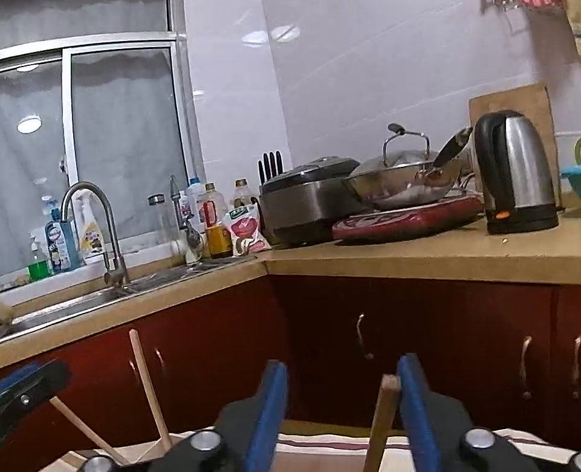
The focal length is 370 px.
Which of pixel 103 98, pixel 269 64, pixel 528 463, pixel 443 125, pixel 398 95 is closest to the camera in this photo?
pixel 528 463

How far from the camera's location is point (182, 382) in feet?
2.711

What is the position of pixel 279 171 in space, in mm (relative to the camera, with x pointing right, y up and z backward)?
(-45, 237, -1349)

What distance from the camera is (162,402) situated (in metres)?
0.789

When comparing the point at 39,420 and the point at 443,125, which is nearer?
the point at 39,420

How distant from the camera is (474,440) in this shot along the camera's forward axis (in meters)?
0.068

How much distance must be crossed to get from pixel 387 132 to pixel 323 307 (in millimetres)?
746

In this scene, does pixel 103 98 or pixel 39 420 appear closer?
pixel 39 420

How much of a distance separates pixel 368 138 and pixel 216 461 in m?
1.381

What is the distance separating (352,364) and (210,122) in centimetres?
119.8

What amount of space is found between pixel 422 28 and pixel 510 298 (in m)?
1.000

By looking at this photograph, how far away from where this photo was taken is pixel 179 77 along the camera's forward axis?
1589 millimetres

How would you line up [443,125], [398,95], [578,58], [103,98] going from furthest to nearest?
[103,98], [398,95], [443,125], [578,58]

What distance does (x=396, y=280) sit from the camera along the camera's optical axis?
2.082ft

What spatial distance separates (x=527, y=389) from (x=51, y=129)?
1.790 meters

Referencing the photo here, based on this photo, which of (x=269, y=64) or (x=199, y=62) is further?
(x=269, y=64)

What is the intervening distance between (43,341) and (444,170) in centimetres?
96.9

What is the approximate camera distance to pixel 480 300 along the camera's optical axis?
1.632ft

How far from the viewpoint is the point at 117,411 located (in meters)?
0.721

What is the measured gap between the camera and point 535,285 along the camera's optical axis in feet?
1.373

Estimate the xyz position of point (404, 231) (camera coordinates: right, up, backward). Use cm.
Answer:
(24.1, 1.3, -76.3)

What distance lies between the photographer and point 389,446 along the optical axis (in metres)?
0.406

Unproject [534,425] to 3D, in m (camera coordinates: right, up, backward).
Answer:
(0.376, -0.290, -0.430)
